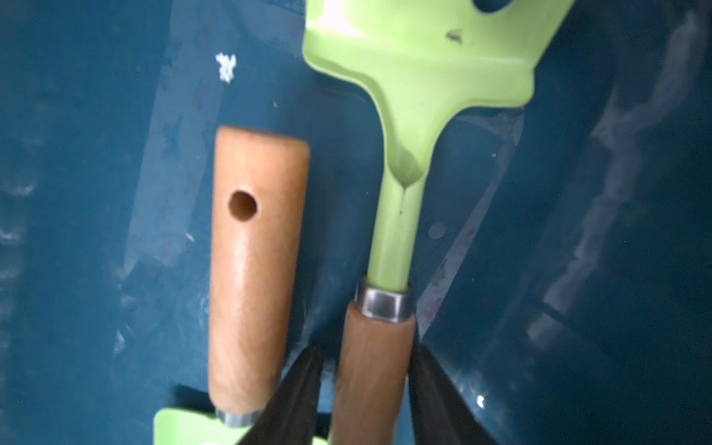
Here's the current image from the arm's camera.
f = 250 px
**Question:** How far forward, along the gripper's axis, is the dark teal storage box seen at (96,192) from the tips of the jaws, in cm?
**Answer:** The dark teal storage box seen at (96,192) is 1.7 cm ahead.

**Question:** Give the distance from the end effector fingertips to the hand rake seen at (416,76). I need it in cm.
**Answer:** 9.4 cm.

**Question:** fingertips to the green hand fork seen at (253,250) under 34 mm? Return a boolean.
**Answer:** false

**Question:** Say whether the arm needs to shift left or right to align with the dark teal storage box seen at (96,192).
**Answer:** Left, that's it.

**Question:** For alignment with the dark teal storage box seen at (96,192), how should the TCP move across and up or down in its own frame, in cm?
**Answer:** The in-plane displacement from the gripper axis to the dark teal storage box seen at (96,192) amounts to 9.1 cm left and 5.8 cm up.

